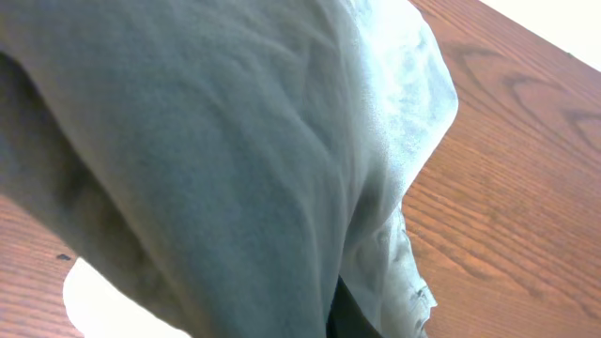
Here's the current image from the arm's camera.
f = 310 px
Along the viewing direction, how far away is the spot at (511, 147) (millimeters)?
375 mm
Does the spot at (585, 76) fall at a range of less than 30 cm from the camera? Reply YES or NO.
NO
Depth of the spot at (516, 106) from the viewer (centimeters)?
39.1 cm
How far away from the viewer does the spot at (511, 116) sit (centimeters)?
38.4 cm
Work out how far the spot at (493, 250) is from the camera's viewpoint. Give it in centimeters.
34.1 cm
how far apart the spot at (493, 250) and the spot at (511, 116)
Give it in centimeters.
17.1 cm
